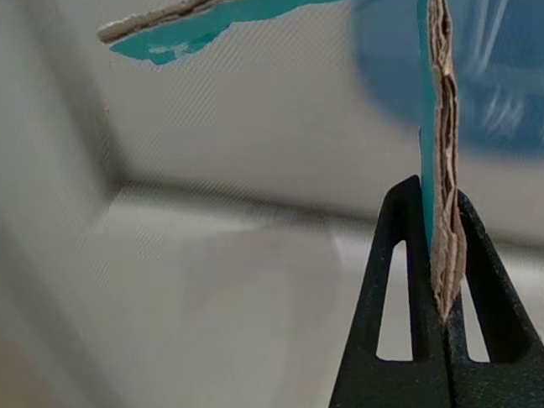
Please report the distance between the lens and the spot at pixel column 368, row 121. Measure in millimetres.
153

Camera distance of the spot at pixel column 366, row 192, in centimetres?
17.4

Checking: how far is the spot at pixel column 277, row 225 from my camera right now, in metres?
0.190

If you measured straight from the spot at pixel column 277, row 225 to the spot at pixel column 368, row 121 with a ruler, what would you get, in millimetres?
54

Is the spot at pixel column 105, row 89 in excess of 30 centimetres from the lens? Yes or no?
no

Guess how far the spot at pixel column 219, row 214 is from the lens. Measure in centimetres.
19.3

